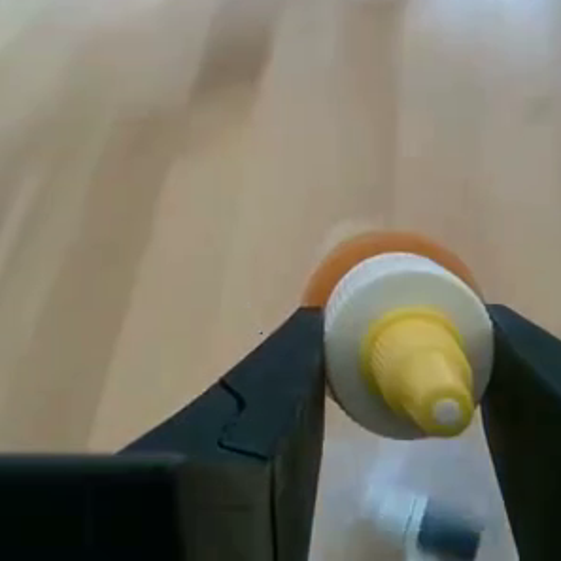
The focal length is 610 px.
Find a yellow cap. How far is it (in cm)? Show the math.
Pixel: (412, 356)
Endpoints: (385, 314), (461, 429)
Apparent size = √((461 - 385)² + (429 - 314)²) = 138 px
Physical size ≈ 2.0 cm
Depth = focal length × physical size / apparent size = 610 × 2.0 / 138 = 8.8 cm
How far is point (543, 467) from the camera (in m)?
0.076
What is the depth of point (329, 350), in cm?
9.3
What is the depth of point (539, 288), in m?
0.325
